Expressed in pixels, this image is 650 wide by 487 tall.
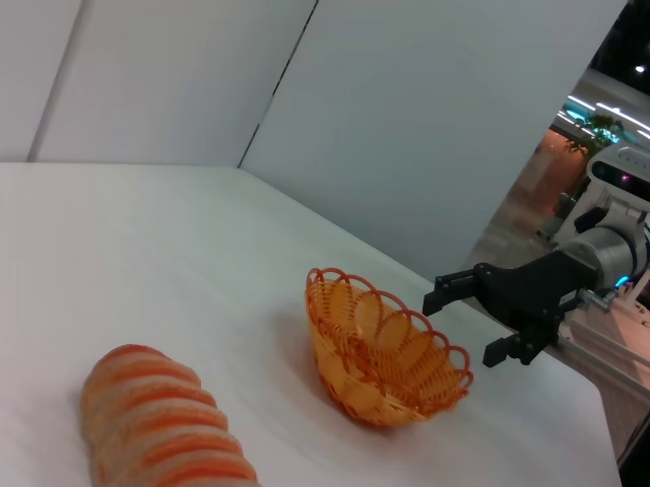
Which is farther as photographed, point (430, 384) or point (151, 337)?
point (430, 384)

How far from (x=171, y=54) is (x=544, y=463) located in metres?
0.519

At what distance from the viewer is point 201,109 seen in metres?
0.746

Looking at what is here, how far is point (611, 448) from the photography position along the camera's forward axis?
610 mm

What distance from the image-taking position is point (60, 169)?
577 millimetres

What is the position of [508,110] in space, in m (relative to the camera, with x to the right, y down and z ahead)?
(0.254, -0.183, 0.833)

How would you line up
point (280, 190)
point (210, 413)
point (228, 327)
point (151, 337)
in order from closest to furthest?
point (210, 413), point (151, 337), point (228, 327), point (280, 190)

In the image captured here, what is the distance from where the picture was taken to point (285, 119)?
895 mm

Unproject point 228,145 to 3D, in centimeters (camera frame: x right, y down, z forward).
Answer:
(-12.5, -14.0, 85.7)

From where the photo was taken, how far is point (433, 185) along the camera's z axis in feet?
2.880

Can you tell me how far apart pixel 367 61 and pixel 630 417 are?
2.749 m

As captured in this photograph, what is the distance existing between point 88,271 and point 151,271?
54mm

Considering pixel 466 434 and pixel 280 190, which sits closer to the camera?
pixel 466 434

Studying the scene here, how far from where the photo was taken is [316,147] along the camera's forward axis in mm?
896

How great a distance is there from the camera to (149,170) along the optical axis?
0.702 meters

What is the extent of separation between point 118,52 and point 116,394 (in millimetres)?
391

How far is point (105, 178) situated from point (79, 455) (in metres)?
0.386

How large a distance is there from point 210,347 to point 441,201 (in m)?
0.544

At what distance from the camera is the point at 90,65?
0.555 m

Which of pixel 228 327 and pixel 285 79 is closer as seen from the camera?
pixel 228 327

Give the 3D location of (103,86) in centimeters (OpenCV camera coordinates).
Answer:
(-20.1, -15.0, 58.3)

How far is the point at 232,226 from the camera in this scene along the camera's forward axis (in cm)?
66.6

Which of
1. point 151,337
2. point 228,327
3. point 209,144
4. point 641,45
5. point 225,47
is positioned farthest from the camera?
point 641,45
